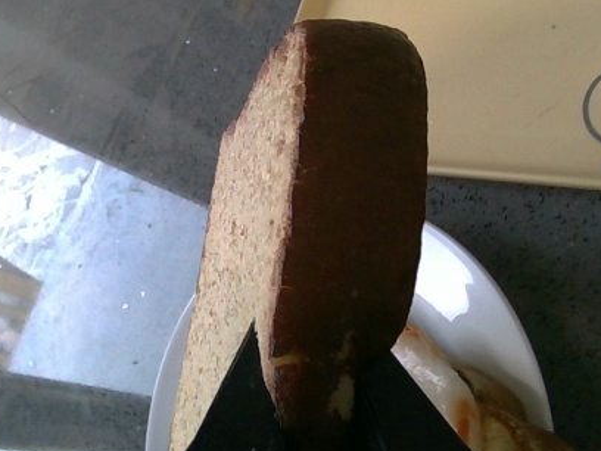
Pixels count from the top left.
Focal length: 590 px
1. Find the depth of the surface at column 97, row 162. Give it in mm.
519 mm.
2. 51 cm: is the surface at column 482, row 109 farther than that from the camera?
No.
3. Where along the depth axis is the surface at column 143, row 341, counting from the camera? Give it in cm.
38.5 cm.
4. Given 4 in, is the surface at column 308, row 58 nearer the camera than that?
Yes.
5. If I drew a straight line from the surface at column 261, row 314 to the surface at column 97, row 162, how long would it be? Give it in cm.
48.0 cm.
